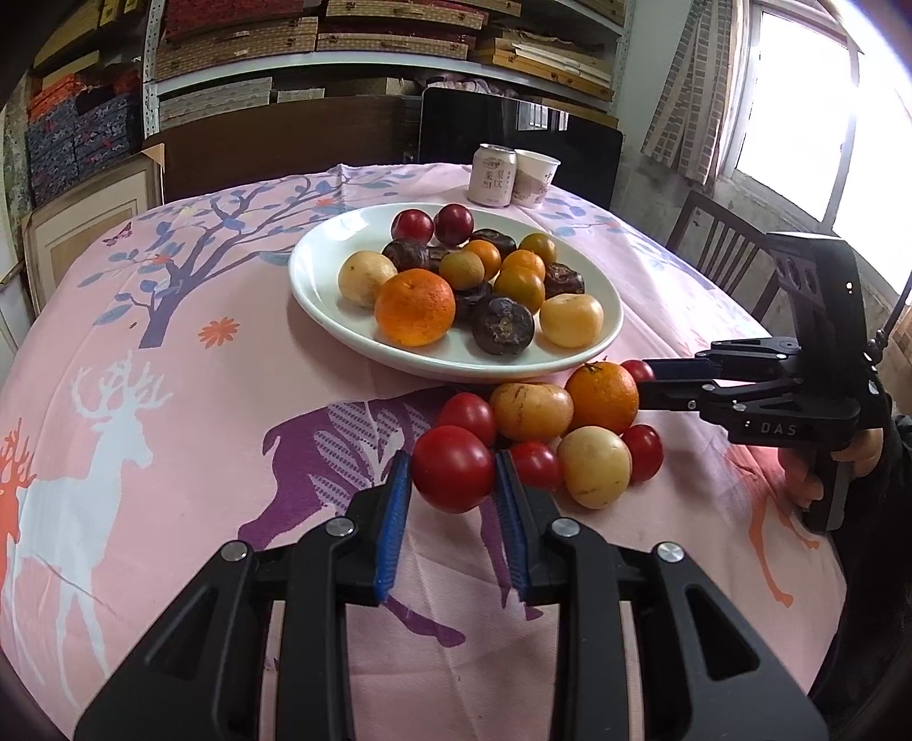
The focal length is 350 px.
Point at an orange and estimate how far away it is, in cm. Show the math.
Position in the image: (416, 304)
Opposite edges: (382, 330), (449, 285)
Span in the image = √((449 − 382)² + (330 − 285)²) = 81 px
Real span ≈ 4.6 cm
Distance from the camera = focal length × real span ÷ span in the image = 350 × 4.6 ÷ 81 = 19.9 cm
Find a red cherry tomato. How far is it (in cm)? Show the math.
Position in the image: (451, 464)
Opposite edges: (422, 435), (481, 501)
Span in the image = √((481 − 422)² + (501 − 435)²) = 89 px
Real span ≈ 3.0 cm
Distance from the camera = focal length × real span ÷ span in the image = 350 × 3.0 ÷ 89 = 11.8 cm
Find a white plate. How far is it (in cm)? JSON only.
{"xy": [343, 232], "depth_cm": 28.4}
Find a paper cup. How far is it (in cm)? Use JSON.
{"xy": [536, 168], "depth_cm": 44.1}
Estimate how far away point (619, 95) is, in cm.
116.6
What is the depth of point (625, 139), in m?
1.26
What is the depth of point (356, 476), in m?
0.16
